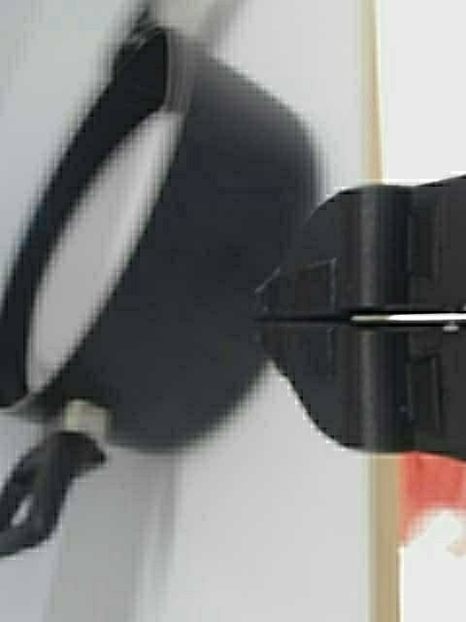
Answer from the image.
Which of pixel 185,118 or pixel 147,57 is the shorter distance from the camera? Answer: Pixel 185,118.
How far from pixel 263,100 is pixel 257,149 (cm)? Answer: 4.8 cm.
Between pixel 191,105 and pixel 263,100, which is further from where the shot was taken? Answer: Pixel 263,100.
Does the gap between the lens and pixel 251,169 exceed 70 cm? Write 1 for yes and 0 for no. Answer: 0
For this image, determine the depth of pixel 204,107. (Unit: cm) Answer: 33.6 cm.
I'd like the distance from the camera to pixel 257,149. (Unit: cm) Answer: 35.1 cm.
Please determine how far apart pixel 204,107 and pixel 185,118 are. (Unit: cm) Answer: 1.7 cm.
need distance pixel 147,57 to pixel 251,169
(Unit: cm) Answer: 22.5 cm.
